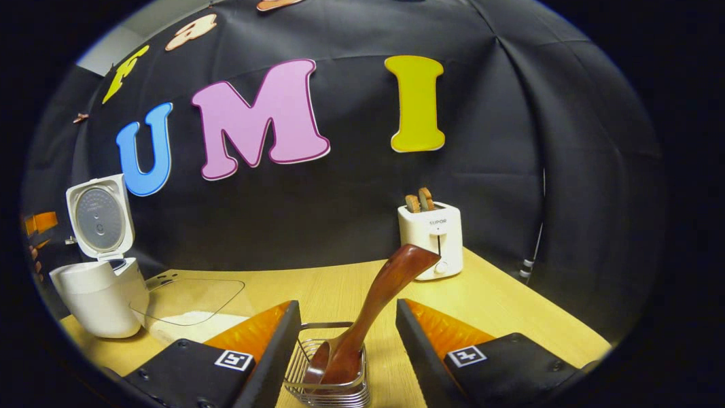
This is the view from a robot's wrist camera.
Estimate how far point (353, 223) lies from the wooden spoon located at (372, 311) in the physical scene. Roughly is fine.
45 cm
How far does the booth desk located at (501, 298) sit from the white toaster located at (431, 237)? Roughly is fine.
20 cm
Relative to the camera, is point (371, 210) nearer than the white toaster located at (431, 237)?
no
